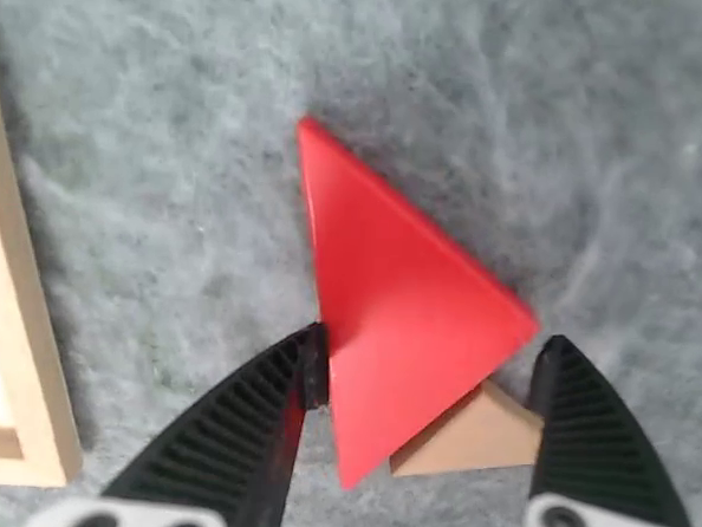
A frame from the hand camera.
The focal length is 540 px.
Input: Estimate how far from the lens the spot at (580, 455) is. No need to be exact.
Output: 9 cm.
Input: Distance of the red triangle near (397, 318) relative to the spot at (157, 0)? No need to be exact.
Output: 8 cm.
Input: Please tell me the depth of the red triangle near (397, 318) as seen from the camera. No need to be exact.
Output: 12 cm.
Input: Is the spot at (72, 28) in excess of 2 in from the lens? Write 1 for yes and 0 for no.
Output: 1
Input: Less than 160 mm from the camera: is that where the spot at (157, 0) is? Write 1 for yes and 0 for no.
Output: 1
